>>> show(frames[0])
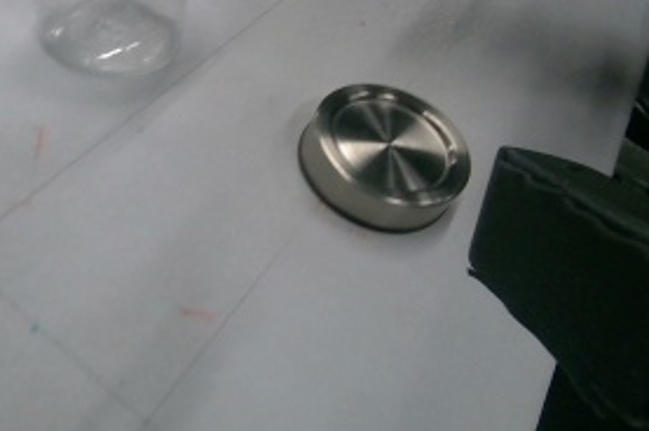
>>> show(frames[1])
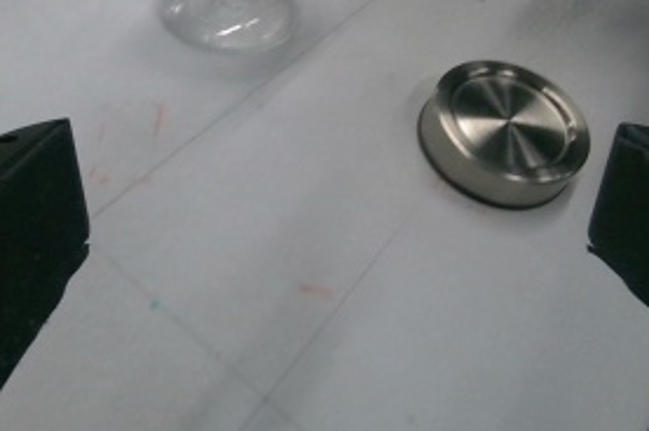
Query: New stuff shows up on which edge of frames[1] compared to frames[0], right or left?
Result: left
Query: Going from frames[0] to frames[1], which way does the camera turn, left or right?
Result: left
